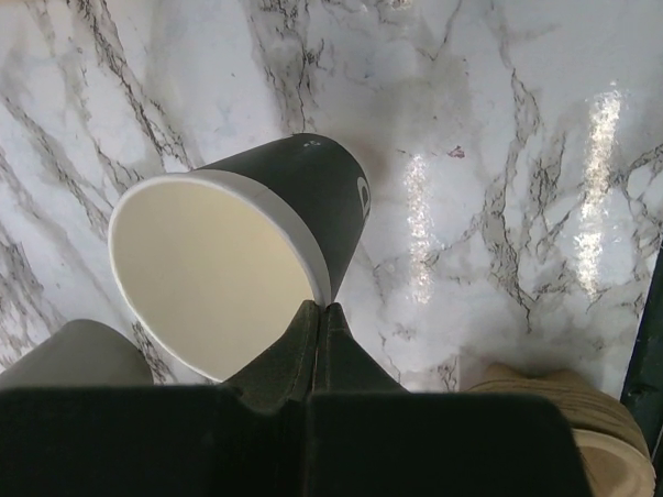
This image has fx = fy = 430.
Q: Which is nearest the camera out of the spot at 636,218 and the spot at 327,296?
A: the spot at 327,296
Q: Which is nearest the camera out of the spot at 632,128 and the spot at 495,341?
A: the spot at 632,128
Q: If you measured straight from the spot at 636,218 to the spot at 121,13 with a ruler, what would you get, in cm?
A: 31 centimetres
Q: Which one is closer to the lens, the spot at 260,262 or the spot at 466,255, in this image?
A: the spot at 260,262
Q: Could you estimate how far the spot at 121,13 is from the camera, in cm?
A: 26 centimetres
